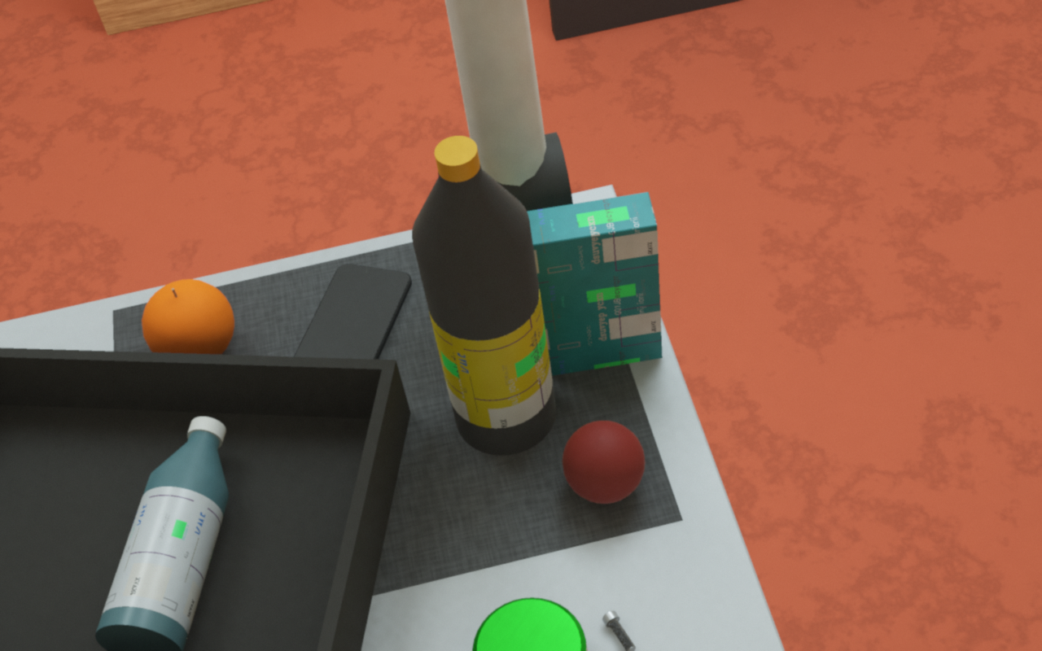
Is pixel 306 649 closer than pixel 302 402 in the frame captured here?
Yes

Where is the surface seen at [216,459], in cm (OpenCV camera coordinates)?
(-25.2, 11.1, 113.6)

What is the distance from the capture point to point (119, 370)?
1.188 meters

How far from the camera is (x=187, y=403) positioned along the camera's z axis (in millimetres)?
1215

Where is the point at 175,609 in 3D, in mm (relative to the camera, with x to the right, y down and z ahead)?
(-262, 215, 1039)

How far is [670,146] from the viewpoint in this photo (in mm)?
2405

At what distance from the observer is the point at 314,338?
1.259 m

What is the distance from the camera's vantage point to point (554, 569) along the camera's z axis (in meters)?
1.090

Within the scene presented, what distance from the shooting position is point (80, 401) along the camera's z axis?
4.046ft

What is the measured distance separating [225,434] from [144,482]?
0.261 feet

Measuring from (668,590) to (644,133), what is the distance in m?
1.475

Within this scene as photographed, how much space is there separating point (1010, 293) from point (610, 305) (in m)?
1.184

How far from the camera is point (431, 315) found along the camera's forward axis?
1.060m

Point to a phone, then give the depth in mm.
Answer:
(356, 313), 1272 mm

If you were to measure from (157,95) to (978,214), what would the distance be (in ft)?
4.992

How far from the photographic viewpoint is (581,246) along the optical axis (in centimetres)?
109.1

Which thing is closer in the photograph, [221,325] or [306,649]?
[306,649]

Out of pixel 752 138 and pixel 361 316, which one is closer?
pixel 361 316

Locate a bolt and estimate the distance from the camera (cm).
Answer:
(618, 630), 104.0 cm
